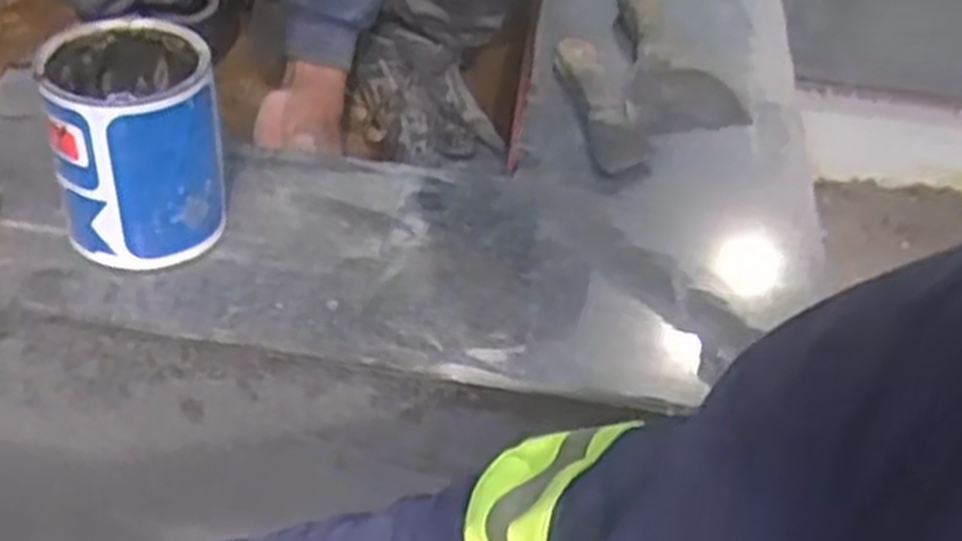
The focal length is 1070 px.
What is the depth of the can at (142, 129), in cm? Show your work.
Endpoints: (129, 16), (129, 271)
Actual span ~ 15.9 cm
Span in pixels = 271 - 16 = 255 px
Depth = focal length * actual span / span in pixels = 1070 * 15.9 / 255 = 66.7 cm
